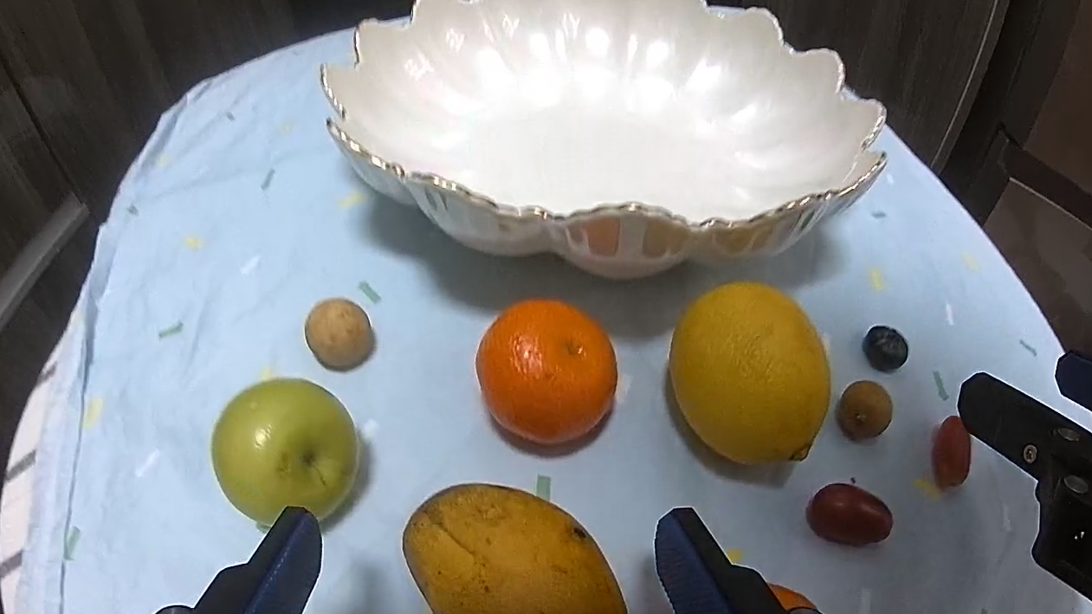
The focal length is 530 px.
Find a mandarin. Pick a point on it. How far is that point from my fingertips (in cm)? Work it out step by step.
Where the fingertips would meet: at (484, 513), depth ≈ 13.1 cm
Mandarin: at (547, 371), depth ≈ 15.8 cm
Ahead = object depth − fingertip depth = 15.8 − 13.1 = 2.7 cm
Right of the fingertips ≈ 1.9 cm
Down from the fingertips ≈ -3.6 cm
Straight-line distance = √(ahead² + right² + down²) = √(2.7² + 1.9² + (-3.6)²) = 4.9 cm
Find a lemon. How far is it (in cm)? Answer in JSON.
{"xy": [749, 371], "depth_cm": 14.0}
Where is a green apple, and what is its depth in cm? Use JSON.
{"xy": [283, 449], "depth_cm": 14.4}
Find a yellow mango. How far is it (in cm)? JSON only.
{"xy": [520, 591], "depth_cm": 12.3}
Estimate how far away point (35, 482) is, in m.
0.179
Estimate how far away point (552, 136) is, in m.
0.278
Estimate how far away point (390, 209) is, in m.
0.257
